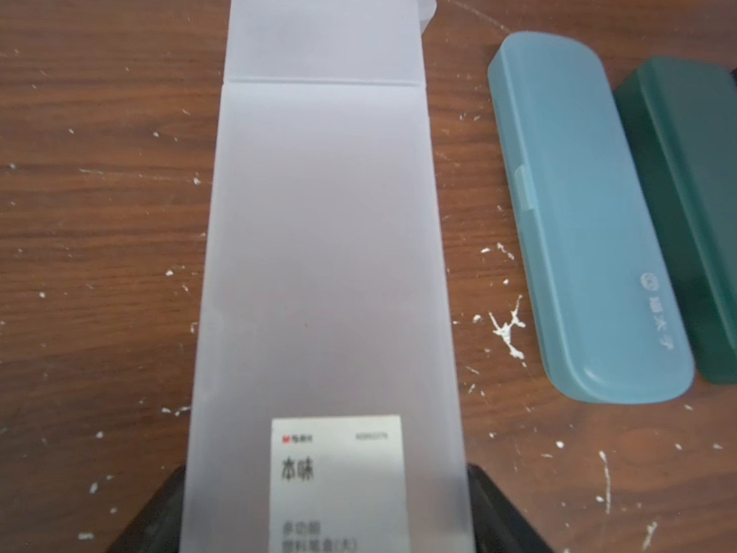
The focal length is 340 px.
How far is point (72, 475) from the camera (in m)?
0.13
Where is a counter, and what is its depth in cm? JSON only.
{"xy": [7, 216], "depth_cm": 15.1}
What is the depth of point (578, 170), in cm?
20.1
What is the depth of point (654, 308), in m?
0.18
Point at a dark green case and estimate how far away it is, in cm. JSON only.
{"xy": [706, 226], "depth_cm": 20.1}
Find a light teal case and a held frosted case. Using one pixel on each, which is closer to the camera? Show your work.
Light teal case: pixel (582, 226), depth ≈ 18.9 cm
Held frosted case: pixel (321, 246), depth ≈ 9.9 cm
Comparison: 9.9 < 18.9
Closer to the camera: held frosted case
